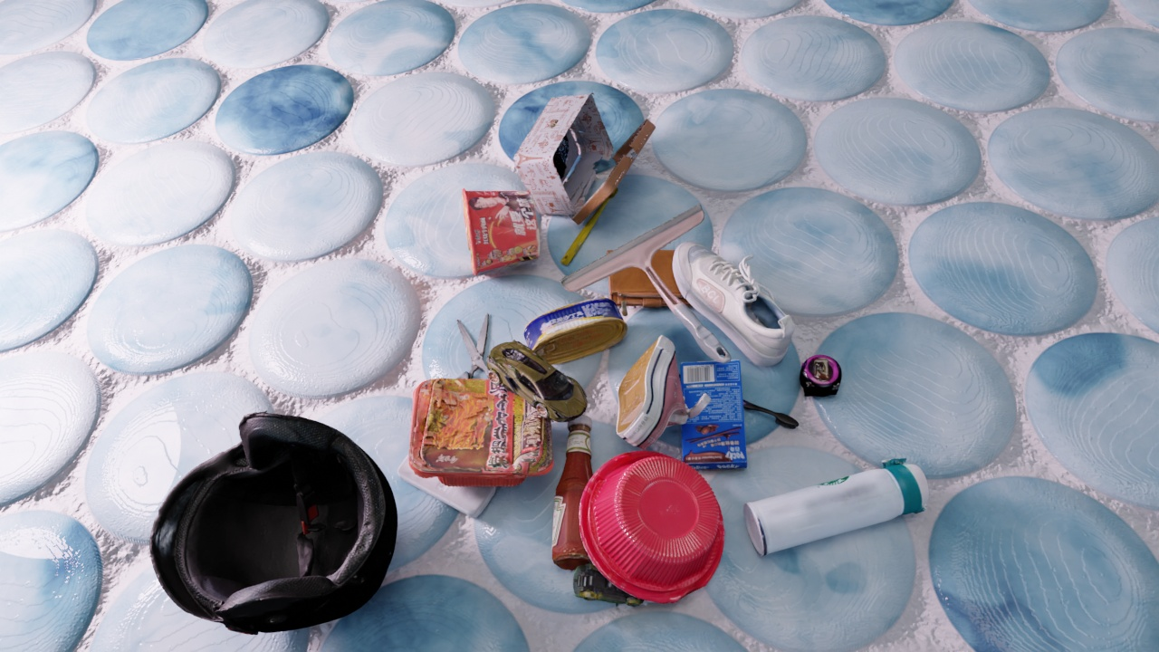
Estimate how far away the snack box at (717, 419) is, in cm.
113.8
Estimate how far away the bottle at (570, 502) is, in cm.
108.0
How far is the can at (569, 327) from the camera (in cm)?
121.8
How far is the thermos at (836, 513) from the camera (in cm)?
103.5
